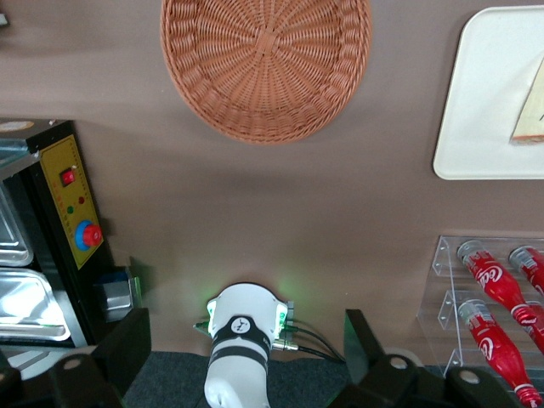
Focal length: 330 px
**What is the depth value of the surface at (146, 342)? (Unit: inches) Reply in plain English.**
Somewhere near 5.7 inches.

**what is distance between the surface at (285, 155) and the surface at (362, 68)
(Unit: inches) Reply in plain English.**
About 7.7 inches.

**Work out how far the surface at (285, 155) is from the camera's viewpoint. (Unit: inches) Reply in plain English.**
Depth: 23.4 inches.

**Out of the surface at (243, 116) and the surface at (33, 316), which is closer in? Reply in plain English.**
The surface at (243, 116), by the look of it.

**The surface at (243, 116) to the surface at (71, 194), how far? (Unit: inches) Reply in plain English.**
Best guess: 13.0 inches.

